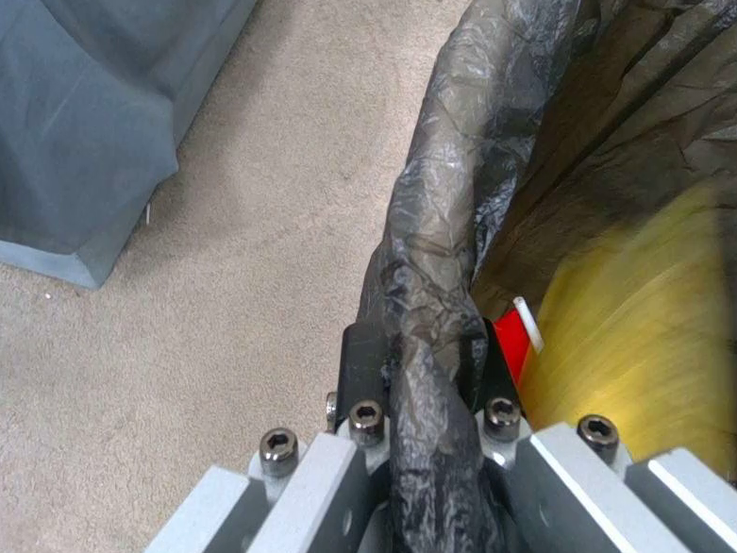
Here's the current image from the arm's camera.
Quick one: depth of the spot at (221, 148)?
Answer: I'd say 66.0 cm.
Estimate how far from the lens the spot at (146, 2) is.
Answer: The depth is 45.3 cm.
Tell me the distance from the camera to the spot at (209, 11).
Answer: I'd say 55.6 cm.
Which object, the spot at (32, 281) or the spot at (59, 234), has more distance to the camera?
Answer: The spot at (32, 281) is more distant.
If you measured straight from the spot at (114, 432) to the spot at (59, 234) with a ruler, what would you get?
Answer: The distance is about 16.7 cm.
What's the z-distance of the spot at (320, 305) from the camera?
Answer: I'd estimate 55.8 cm.
